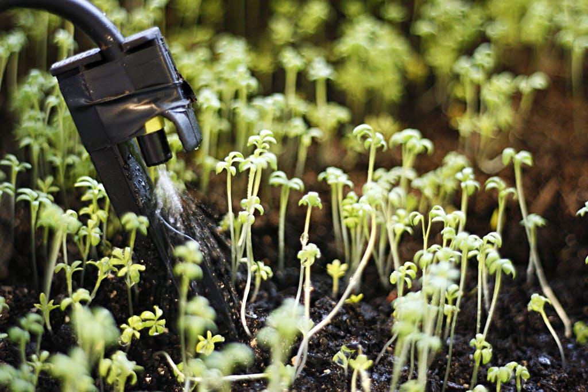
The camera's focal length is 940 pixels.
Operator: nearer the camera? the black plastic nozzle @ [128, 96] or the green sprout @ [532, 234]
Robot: The black plastic nozzle
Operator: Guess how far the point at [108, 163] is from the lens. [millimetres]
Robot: ~183 millimetres
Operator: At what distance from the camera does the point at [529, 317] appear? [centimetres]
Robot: ~21.8 centimetres
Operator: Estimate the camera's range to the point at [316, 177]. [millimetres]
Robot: ~267 millimetres
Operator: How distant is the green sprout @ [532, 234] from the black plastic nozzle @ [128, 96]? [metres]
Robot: ~0.106 metres
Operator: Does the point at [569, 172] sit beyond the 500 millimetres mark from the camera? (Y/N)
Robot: N
